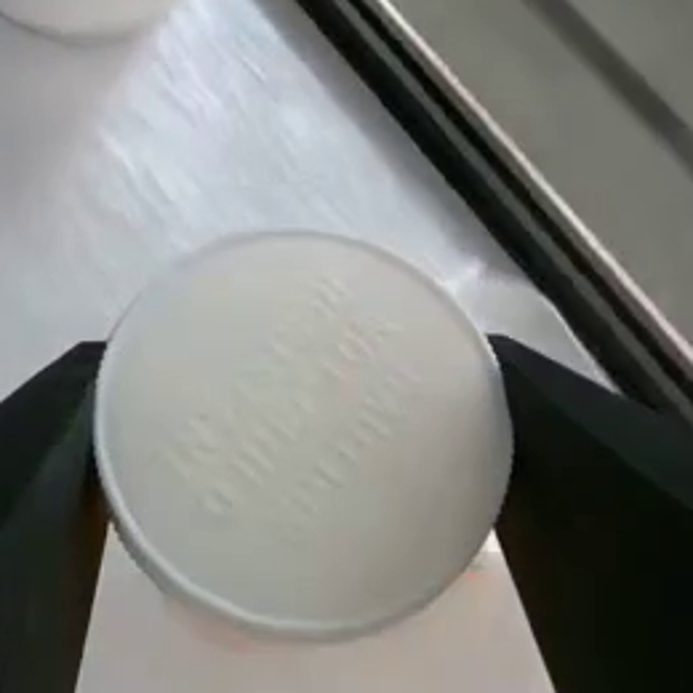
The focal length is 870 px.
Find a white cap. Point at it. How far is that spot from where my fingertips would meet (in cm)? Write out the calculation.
Where the fingertips would meet: at (317, 386), depth: about 10.9 cm
White cap: at (299, 393), depth: about 9.2 cm
Ahead = object depth - fingertip depth = 9.2 - 10.9 = -1.7 cm
Right of the fingertips: about -0.3 cm
Down from the fingertips: about -0.2 cm
Total distance = sqrt(ahead^2 + right^2 + down^2) = sqrt((-1.7)^2 + (-0.3)^2 + (-0.2)^2) = 1.7 cm
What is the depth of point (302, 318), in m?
0.096
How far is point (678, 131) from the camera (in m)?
1.428
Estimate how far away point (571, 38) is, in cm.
146.8
